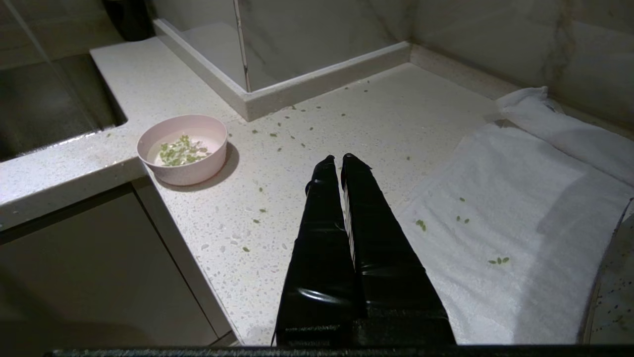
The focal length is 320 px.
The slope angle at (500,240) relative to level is 4 deg.
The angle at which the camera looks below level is 45 deg.
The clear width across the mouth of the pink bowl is 114mm.
